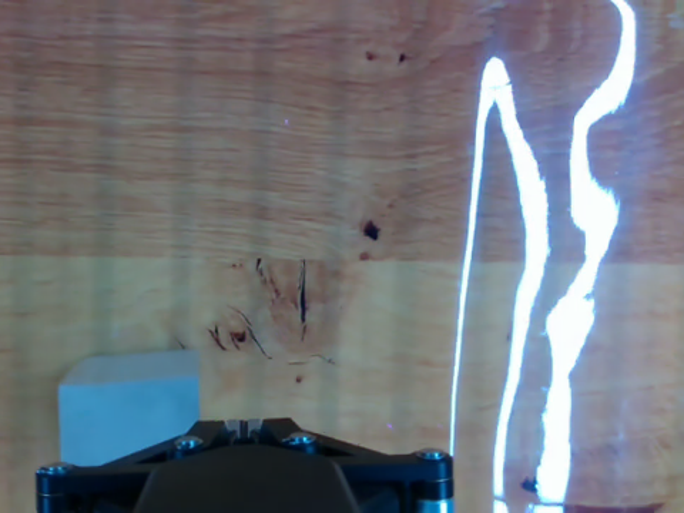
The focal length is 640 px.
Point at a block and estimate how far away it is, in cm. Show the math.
Location: (127, 394)
Endpoints: (59, 413), (198, 403)
Apparent size = √((198 - 59)² + (413 - 403)²) = 139 px
Real size ≈ 5.9 cm
Distance = focal length × real size / apparent size = 640 × 5.9 / 139 = 27.2 cm
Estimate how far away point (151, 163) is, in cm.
33.5
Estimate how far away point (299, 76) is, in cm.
34.0
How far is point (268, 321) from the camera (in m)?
0.34
